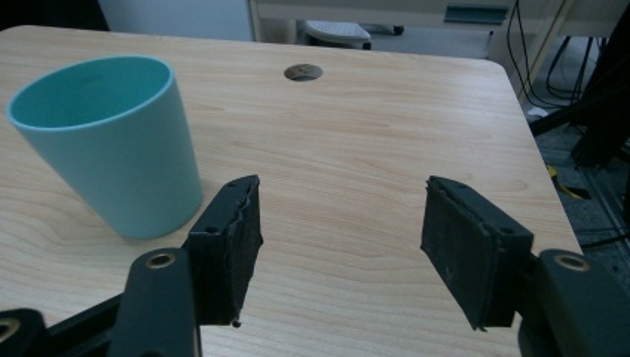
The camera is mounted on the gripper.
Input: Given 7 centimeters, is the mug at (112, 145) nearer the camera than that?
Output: No
